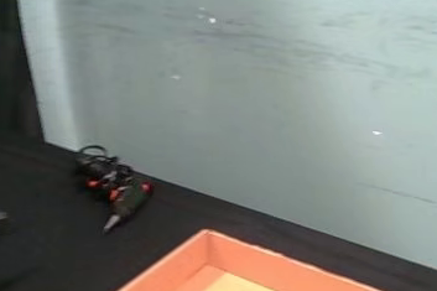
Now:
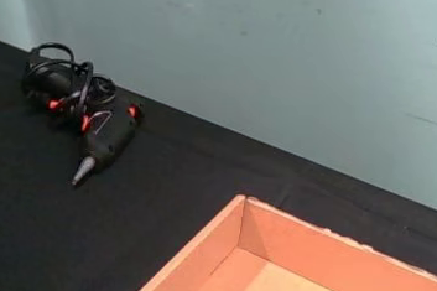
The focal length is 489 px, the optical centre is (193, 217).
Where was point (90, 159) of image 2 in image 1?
[116, 216]
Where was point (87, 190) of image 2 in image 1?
[113, 236]
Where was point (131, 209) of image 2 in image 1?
[142, 246]
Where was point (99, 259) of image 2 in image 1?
[120, 273]
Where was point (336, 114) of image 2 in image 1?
[309, 187]
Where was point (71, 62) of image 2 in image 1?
[105, 156]
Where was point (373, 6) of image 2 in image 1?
[324, 107]
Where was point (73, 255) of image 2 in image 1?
[104, 271]
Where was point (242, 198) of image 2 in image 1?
[206, 231]
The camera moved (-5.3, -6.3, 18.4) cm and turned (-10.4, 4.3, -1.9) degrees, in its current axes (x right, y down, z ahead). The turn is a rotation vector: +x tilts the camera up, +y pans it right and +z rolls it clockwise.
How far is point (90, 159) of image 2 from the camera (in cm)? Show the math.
Match in image 1: (116, 216)
Lens distortion: small
With the camera's turn undone = (116, 216) rotated by (10.4, -4.3, 1.9) degrees = (78, 122)
Parallax in y = 122 − 159 = -37 px
Pixels from centre = 122 − 217 = -95 px
Depth = (focal length × move down − pixels from centre × move ahead) / parallax = (489 × (-6.3) − (-95) × 18.4) / (-37) = (-3080.7 − (-1748)) / (-37) = -1332.7 / (-37) = 36.0 cm
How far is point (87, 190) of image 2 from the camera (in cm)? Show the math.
Match in image 1: (113, 236)
Lens distortion: small
With the camera's turn undone = (113, 236) rotated by (10.4, -4.3, 1.9) degrees = (75, 143)
Parallax in y = 143 − 190 = -47 px
Pixels from centre = 143 − 217 = -74 px
Depth = (focal length × move down − pixels from centre × move ahead) / parallax = (489 × (-6.3) − (-74) × 18.4) / (-47) = (-3080.7 − (-1361.6)) / (-47) = -1719.1 / (-47) = 36.6 cm
